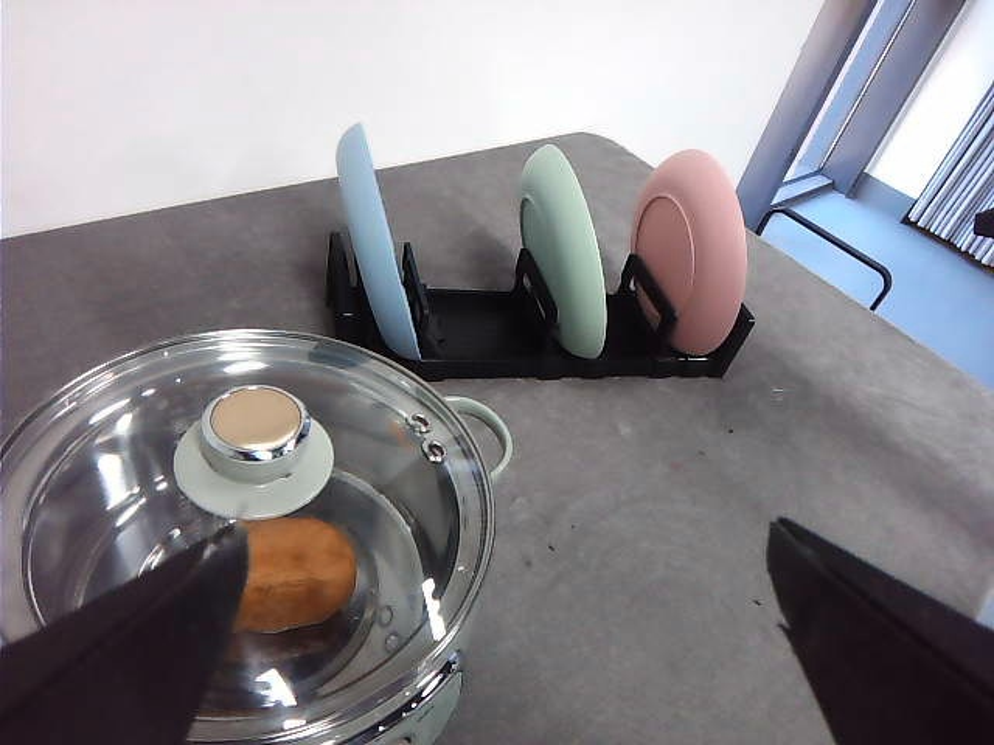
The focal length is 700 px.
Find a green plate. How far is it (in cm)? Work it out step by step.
Location: (563, 269)
Endpoints: (536, 152), (590, 359)
Size in pixels = sqrt((590 - 536)**2 + (359 - 152)**2) = 214 px
Real size ~ 19.5 cm
Depth = focal length * real size / size in pixels = 700 * 19.5 / 214 = 63.8 cm
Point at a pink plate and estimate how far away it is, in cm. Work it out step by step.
Location: (691, 250)
Endpoints: (666, 158), (718, 345)
Size in pixels = sqrt((718 - 666)**2 + (345 - 158)**2) = 194 px
Real size ~ 18.7 cm
Depth = focal length * real size / size in pixels = 700 * 18.7 / 194 = 67.5 cm
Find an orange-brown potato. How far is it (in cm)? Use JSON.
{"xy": [297, 573], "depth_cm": 37.4}
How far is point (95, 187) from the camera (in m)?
0.691
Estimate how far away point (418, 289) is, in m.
0.643
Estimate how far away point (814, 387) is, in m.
0.789
